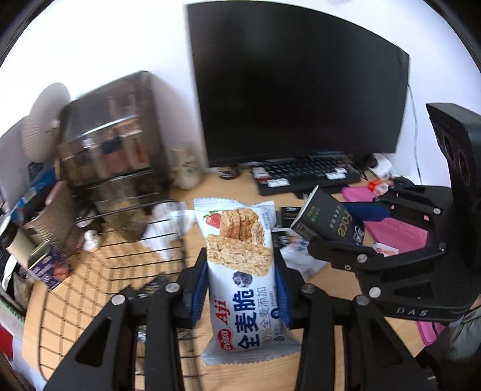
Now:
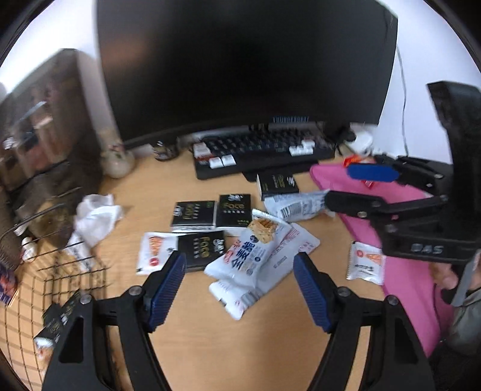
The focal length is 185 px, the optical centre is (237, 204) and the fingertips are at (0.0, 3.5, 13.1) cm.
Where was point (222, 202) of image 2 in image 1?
[282, 211]
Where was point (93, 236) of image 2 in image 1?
[173, 232]
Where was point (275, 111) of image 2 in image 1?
[316, 146]
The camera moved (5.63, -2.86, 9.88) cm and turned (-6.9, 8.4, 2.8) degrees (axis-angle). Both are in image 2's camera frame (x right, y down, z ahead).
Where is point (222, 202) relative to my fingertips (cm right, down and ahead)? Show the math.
Match in image 1: (282, 211)
Lens distortion: small
Without the rotation = (282, 211) rotated by (6.9, -8.4, -2.8) degrees = (254, 187)
Disparity in x = 254 - 222 = 32 px
Pixels from centre = 254 - 237 = 17 px
Depth = (focal length * move right - pixels from centre * move ahead) / disparity = (185 * 5.63 - 17 * 9.88) / 32 = (1041.55 - 167.96) / 32 = 873.59 / 32 = 27.3 cm
Right of the camera = (x - centre x) * depth / focal length = (222 - 237) * 27.3 / 185 = -2.2 cm
Down from the camera = (y - centre y) * depth / focal length = (202 - 204) * 27.3 / 185 = -0.3 cm
Offset = (right, down, depth) - fingertips = (-2.2, -0.3, 27.3) - (0.0, 3.5, 13.1) = (-2.2, -3.8, 14.2) cm
Between the fingers? no
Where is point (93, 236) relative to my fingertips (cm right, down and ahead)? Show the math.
Match in image 1: (173, 232)
Lens distortion: too large to triangulate
Depth by eye: about 22.5 cm
Right of the camera: about -23.0 cm
Down from the camera: about 5.1 cm
Offset = (right, down, depth) - fingertips = (-23.0, 5.1, 22.5) - (0.0, 3.5, 13.1) = (-23.0, 1.6, 9.4) cm
Between the fingers? no
